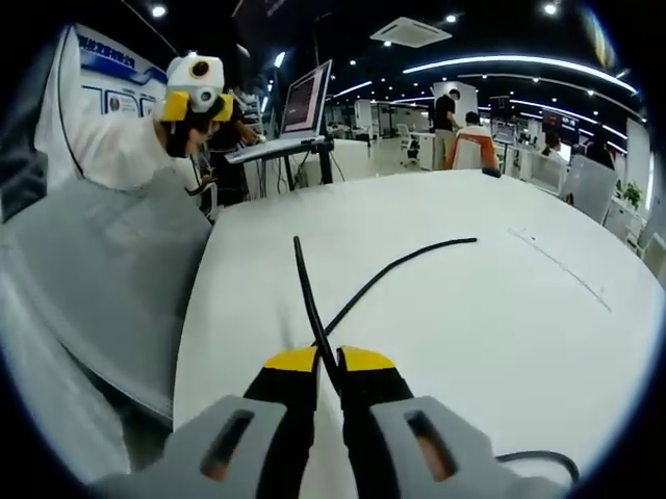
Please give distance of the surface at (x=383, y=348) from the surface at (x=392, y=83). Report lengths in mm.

6424 millimeters

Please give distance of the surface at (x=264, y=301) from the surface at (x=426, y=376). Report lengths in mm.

192 millimeters

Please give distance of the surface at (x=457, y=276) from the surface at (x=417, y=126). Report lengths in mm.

6131 millimeters

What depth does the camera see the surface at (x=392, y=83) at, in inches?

175.1 inches

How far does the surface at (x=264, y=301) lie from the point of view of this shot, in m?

0.246 meters

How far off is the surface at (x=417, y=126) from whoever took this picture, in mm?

4911 millimeters

